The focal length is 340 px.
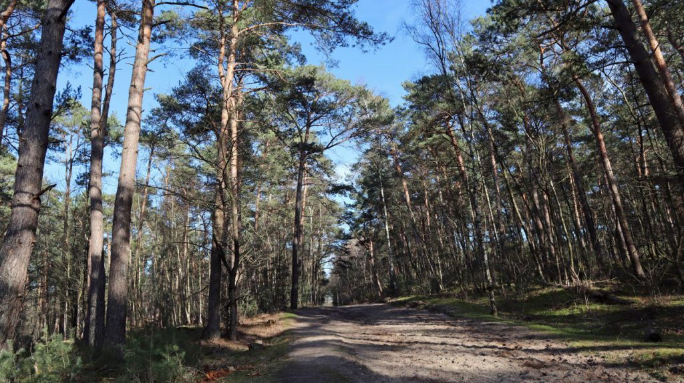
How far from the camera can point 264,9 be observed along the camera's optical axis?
322 inches

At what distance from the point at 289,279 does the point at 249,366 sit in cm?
2181

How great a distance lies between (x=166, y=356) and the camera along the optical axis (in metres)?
4.11

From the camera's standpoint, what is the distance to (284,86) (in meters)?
12.0

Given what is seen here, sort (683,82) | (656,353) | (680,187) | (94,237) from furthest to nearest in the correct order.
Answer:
(683,82) > (94,237) > (680,187) > (656,353)

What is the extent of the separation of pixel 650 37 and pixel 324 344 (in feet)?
36.1

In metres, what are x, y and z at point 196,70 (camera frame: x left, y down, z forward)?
(4.47, -3.72, 10.53)

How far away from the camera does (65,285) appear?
17.0m

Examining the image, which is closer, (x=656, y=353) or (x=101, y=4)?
(x=656, y=353)

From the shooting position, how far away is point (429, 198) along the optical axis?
2430 cm

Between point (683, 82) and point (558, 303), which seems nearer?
point (558, 303)

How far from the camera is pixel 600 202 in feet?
71.2

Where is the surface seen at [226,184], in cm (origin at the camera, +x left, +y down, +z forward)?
(234, -14, 698)

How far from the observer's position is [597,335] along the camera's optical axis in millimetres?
6676

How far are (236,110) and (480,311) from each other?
9.62m

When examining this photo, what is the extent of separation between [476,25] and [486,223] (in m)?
10.3

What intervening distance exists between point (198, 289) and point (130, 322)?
5078 mm

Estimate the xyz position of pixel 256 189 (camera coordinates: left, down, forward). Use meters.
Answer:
(5.89, -0.11, 23.58)

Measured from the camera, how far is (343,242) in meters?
38.3

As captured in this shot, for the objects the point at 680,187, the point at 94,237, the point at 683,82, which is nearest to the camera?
the point at 680,187

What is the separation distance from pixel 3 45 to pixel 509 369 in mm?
14664

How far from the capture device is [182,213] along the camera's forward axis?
21188 millimetres

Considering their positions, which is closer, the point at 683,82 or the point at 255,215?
the point at 683,82
